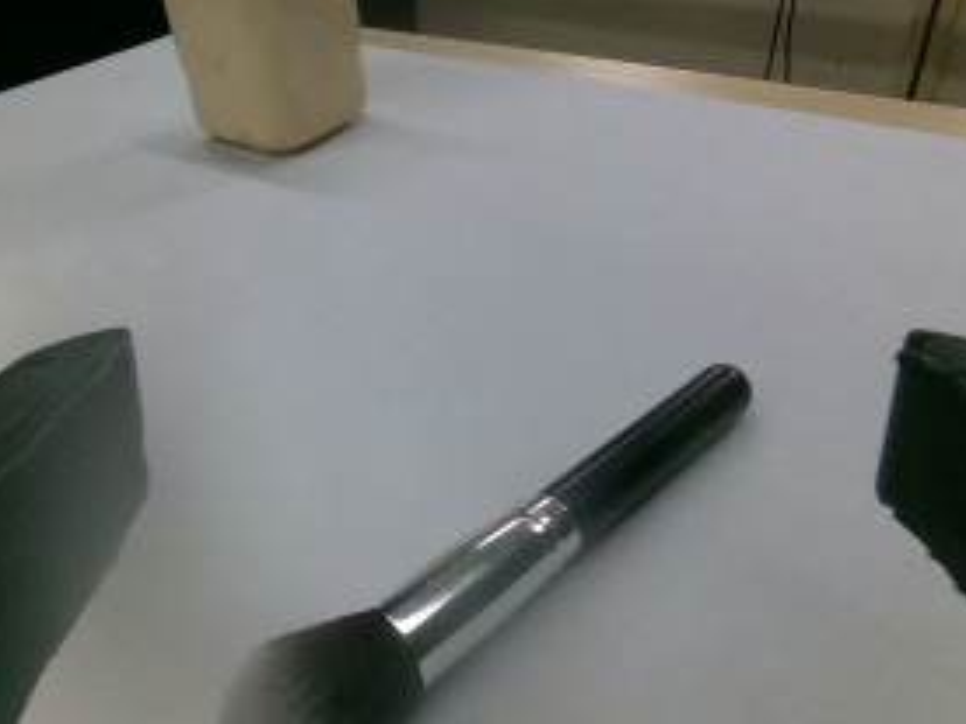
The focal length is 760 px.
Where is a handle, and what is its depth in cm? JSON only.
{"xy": [635, 463], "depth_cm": 19.5}
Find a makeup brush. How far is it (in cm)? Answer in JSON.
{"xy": [344, 673], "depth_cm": 14.7}
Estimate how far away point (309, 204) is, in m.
0.362
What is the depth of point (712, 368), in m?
0.223
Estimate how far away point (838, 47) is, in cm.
133.4
